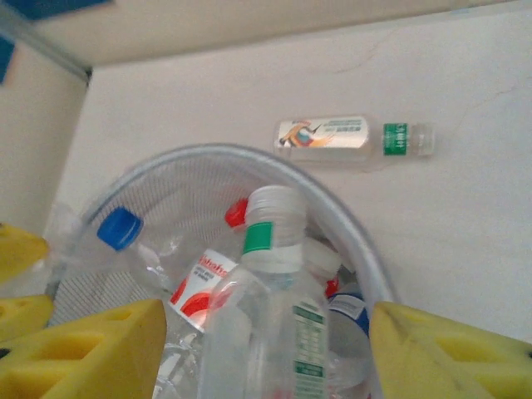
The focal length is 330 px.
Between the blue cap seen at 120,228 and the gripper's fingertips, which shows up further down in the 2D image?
the gripper's fingertips
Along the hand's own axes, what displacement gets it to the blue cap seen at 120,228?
0.112 metres left / 0.058 metres down / 0.141 metres forward
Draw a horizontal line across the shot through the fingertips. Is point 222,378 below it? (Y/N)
Y
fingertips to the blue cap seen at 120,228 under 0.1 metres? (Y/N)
N
